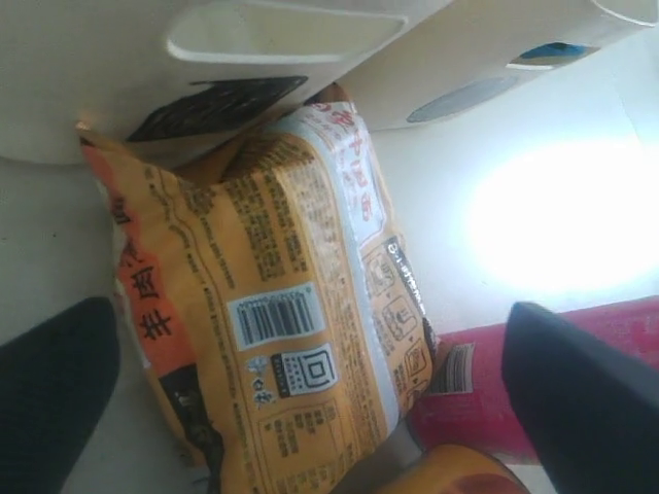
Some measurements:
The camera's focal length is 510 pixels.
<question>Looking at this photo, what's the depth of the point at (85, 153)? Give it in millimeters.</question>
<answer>157 mm</answer>
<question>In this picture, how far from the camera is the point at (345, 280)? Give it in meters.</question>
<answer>0.190 m</answer>
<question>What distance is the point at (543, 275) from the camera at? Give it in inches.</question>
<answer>15.8 in</answer>
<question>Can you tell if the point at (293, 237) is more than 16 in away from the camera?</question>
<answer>No</answer>
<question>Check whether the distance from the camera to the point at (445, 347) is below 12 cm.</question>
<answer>No</answer>
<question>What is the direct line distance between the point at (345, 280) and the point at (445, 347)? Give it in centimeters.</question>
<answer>10.9 cm</answer>
